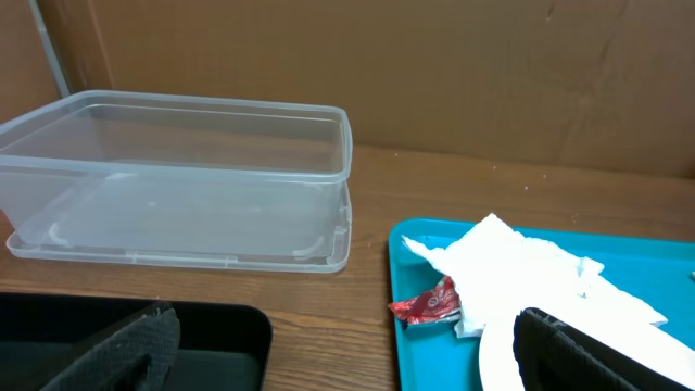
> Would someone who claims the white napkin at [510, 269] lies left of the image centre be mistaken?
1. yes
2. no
1.
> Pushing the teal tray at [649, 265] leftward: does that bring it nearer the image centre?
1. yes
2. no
1.
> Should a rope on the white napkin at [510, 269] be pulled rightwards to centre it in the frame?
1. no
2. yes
1.
